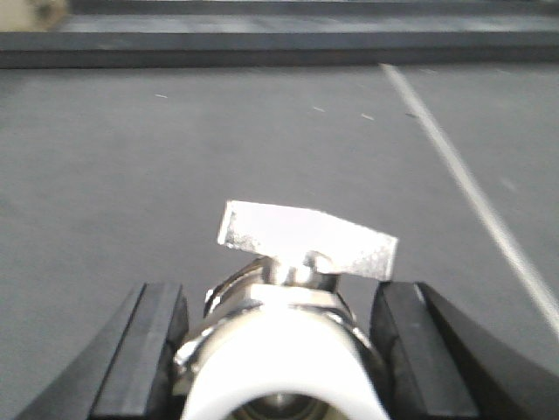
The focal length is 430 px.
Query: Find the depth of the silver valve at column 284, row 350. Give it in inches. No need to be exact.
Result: ~3 inches.
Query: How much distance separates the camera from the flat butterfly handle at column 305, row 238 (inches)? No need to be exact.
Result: ~4 inches.
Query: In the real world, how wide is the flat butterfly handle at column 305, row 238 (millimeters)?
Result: ~14 millimeters.
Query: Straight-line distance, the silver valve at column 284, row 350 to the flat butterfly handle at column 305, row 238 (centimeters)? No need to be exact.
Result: ~3 centimeters.
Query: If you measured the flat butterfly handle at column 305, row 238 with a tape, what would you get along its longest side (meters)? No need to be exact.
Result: ~0.04 meters.
